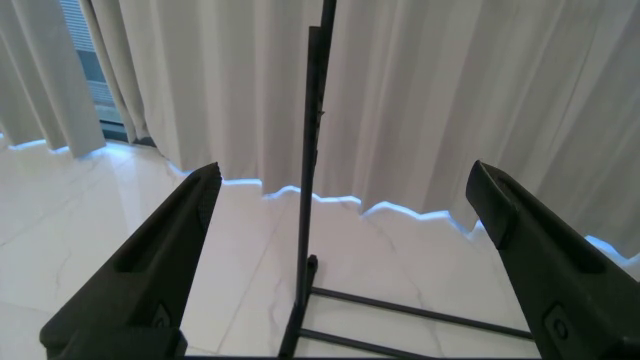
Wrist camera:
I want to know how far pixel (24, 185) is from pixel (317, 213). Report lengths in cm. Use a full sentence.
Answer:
The straight-line distance between pixel (24, 185) and pixel (317, 213) is 117.1 cm.
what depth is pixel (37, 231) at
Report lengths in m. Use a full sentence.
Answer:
Relative to the camera, pixel (37, 231) sits at a depth of 1.085 m.
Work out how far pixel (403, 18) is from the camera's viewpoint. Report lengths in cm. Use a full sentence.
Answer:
Pixel (403, 18) is at a depth of 98.9 cm.
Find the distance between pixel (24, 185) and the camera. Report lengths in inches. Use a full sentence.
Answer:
Along the camera's viewing axis, pixel (24, 185) is 50.1 in out.
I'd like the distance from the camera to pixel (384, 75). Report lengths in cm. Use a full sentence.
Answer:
Seen from the camera, pixel (384, 75) lies at a depth of 107.9 cm.
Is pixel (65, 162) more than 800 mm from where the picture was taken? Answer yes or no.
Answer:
Yes.
